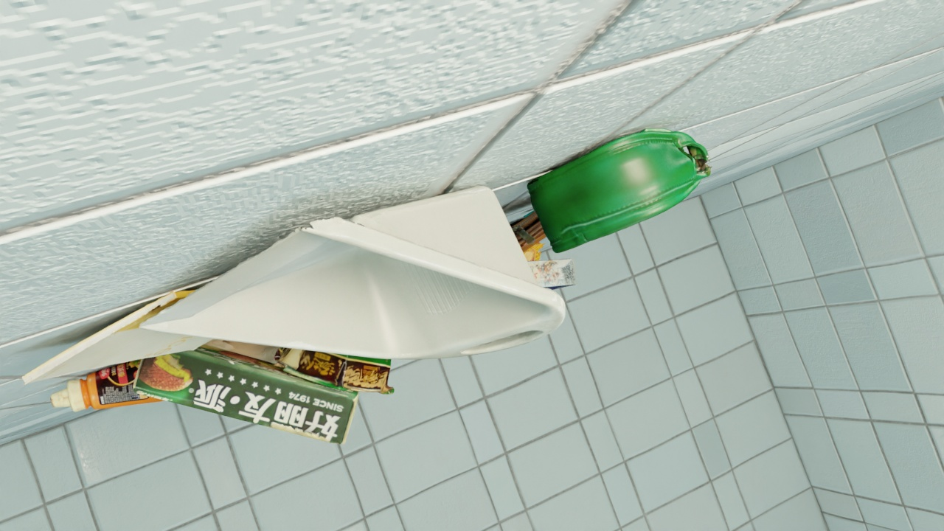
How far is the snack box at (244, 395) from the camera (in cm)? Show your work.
Edges: (141, 362), (351, 416)
Physical size ≈ 25.7 cm
Size in pixels = sqrt((351 - 141)^2 + (416 - 362)^2) = 217 px
Focal length ≈ 680 px
Depth = focal length * physical size / size in pixels = 680 * 25.7 / 217 = 80.5 cm
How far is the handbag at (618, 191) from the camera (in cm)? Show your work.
Edges: (537, 218), (705, 149)
Physical size ≈ 15.3 cm
Size in pixels = sqrt((705 - 537)^2 + (218 - 149)^2) = 182 px
Depth = focal length * physical size / size in pixels = 680 * 15.3 / 182 = 57.2 cm
